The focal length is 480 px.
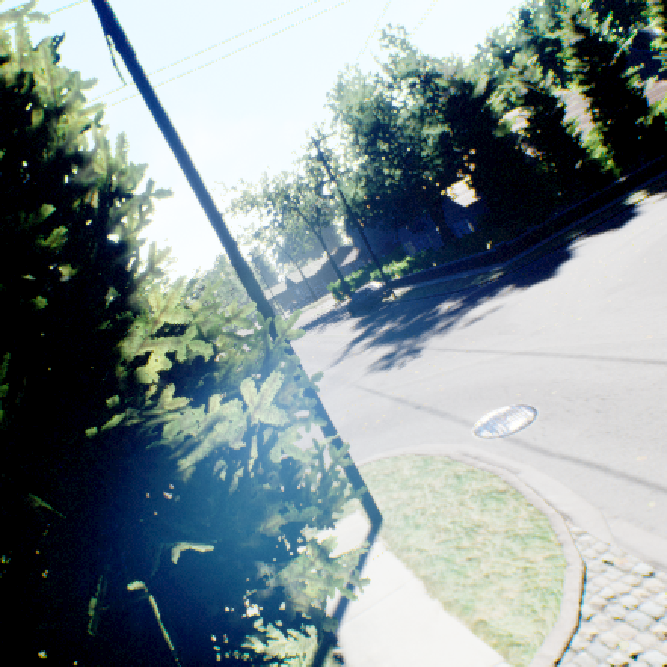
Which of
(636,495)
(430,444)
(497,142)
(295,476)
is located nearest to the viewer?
(295,476)

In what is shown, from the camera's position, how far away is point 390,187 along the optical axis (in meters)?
34.1

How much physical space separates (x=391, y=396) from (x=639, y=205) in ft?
53.8

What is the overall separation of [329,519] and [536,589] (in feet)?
7.45

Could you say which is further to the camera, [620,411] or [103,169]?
[620,411]

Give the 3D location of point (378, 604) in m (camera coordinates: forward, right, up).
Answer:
(5.99, 0.50, -3.27)

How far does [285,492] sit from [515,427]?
5386 mm

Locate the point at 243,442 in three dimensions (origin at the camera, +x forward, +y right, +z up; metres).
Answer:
(3.60, -0.69, -0.82)

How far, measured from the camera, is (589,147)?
30.9 m

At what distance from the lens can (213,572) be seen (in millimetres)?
3625

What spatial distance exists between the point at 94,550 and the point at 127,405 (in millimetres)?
1109

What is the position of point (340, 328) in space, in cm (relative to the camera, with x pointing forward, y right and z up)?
(3361, 31, 37)

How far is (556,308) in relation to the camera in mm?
14136

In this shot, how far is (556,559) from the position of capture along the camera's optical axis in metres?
5.46

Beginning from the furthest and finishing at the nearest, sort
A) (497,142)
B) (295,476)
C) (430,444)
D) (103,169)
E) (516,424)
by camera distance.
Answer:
1. (497,142)
2. (430,444)
3. (516,424)
4. (295,476)
5. (103,169)

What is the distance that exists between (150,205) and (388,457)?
6.96 m

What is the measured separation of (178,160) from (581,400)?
7616 millimetres

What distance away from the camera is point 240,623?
400 cm

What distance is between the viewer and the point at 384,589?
6204mm

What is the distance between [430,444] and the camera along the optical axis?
381 inches

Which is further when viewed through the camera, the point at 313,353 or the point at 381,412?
the point at 313,353

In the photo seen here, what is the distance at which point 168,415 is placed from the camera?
3788 millimetres

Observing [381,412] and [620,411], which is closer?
[620,411]
